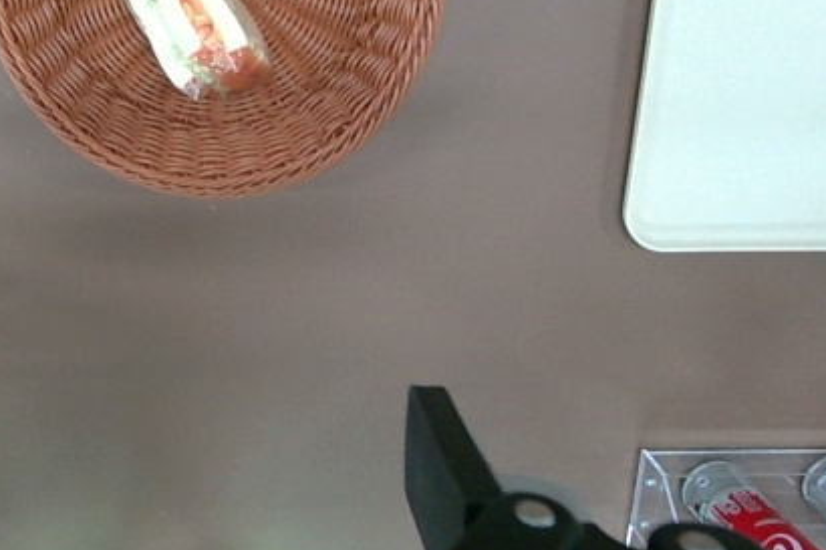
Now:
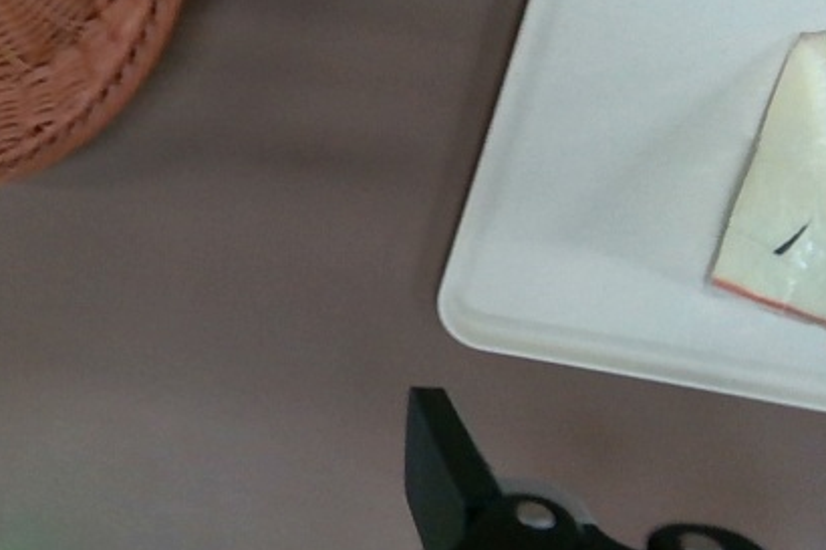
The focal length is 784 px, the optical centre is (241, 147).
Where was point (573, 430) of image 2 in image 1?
[738, 309]
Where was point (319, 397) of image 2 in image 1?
[540, 323]
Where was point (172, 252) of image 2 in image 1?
[416, 223]
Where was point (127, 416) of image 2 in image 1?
[388, 373]
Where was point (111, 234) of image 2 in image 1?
[368, 217]
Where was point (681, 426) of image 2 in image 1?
[819, 289]
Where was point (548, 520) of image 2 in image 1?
on the gripper
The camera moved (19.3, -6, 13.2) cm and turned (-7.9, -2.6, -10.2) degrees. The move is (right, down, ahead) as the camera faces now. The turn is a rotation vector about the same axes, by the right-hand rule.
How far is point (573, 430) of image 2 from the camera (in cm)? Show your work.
In image 1: (738, 309)
Lens distortion: small
Corrected for the turn = (738, 309) rotated by (7.9, 2.6, 10.2) degrees = (748, 290)
Shift in x = 748 - 573 = 175 px
Pixels from centre = 748 - 241 = 507 px
Depth = (focal length * move right - pixels from centre * move ahead) / shift = (784 * 19.3 - 507 * 13.2) / 175 = (15131.2 - 6692.4) / 175 = 8438.8 / 175 = 48.2 cm
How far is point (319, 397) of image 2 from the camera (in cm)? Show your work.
In image 1: (540, 323)
Lens distortion: small
Corrected for the turn = (540, 323) rotated by (7.9, 2.6, 10.2) degrees = (547, 267)
Shift in x = 547 - 319 = 228 px
Pixels from centre = 547 - 241 = 306 px
Depth = (focal length * move right - pixels from centre * move ahead) / shift = (784 * 19.3 - 306 * 13.2) / 228 = (15131.2 - 4039.2) / 228 = 11092 / 228 = 48.6 cm
